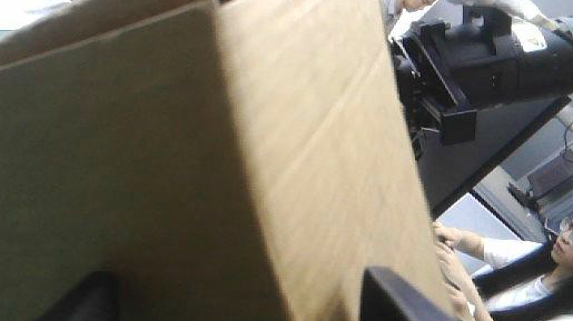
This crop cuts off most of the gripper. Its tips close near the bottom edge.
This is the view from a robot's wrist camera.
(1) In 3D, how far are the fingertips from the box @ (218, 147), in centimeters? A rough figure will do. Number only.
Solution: 4
